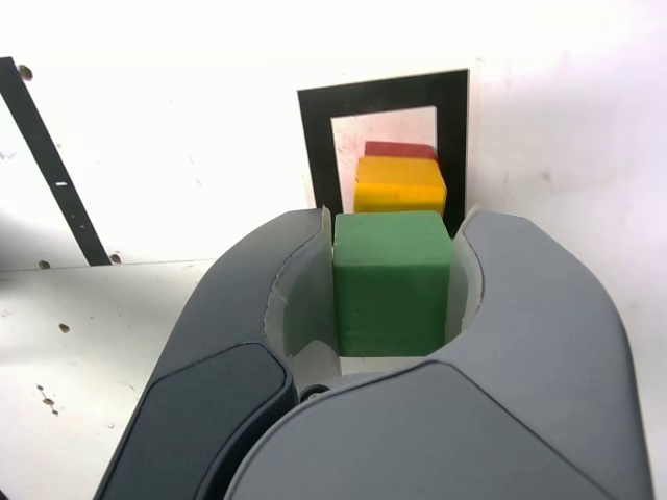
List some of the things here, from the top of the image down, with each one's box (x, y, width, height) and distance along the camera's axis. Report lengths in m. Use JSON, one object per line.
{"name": "black square frame", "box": [298, 70, 171, 165], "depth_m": 0.231}
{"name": "red block", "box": [365, 141, 73, 19], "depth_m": 0.250}
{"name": "yellow cube", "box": [354, 156, 92, 59], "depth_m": 0.183}

